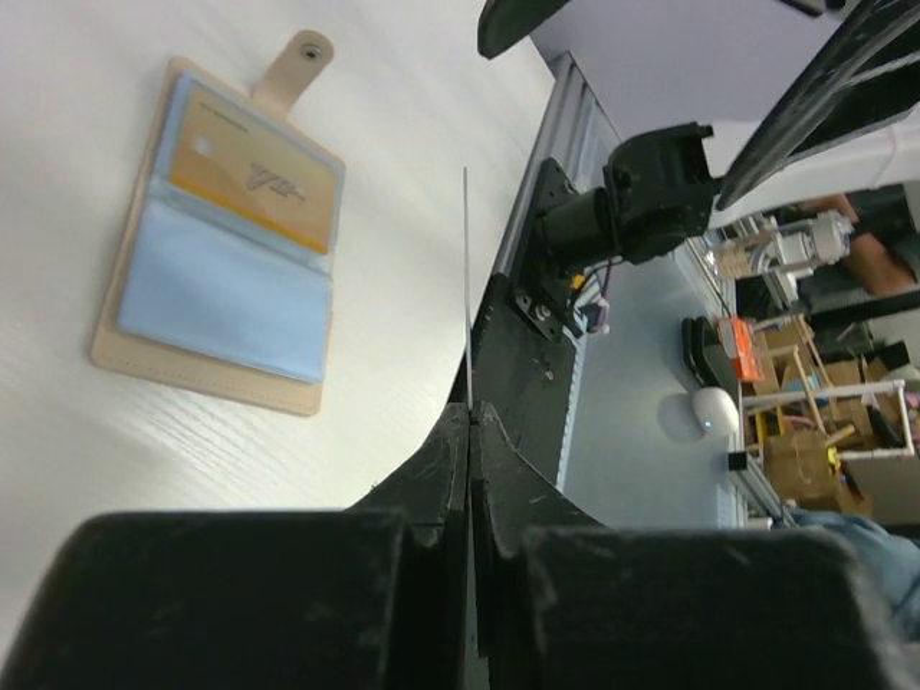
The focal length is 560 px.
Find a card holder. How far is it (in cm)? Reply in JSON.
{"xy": [219, 305], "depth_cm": 25.1}
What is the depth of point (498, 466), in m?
0.099
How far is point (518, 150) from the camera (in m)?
0.528
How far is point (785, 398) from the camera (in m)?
3.218
